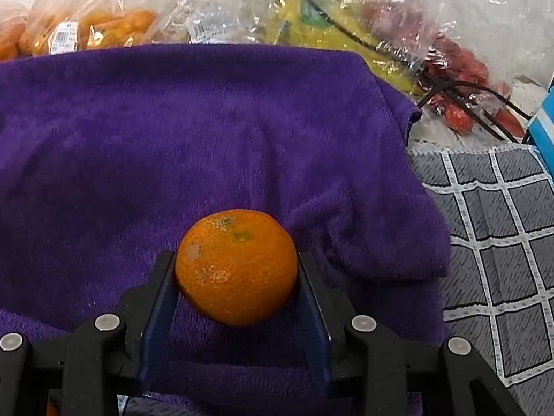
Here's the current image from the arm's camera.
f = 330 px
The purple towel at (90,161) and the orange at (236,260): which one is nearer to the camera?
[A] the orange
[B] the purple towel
[A] the orange
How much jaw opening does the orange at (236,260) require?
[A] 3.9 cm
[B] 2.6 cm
[A] 3.9 cm
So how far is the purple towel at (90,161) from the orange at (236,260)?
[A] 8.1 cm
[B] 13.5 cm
[B] 13.5 cm
